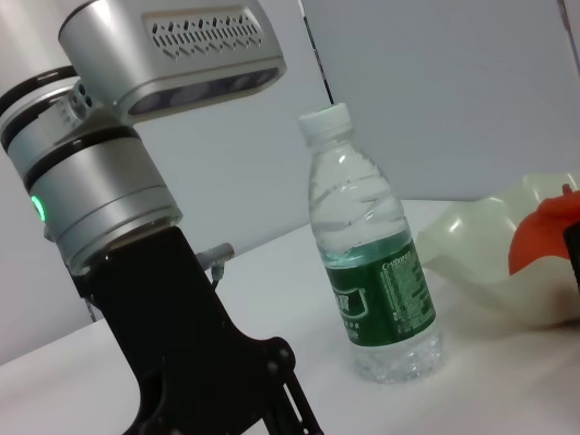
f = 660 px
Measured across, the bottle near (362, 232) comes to 6cm.
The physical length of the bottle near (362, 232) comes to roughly 18cm.
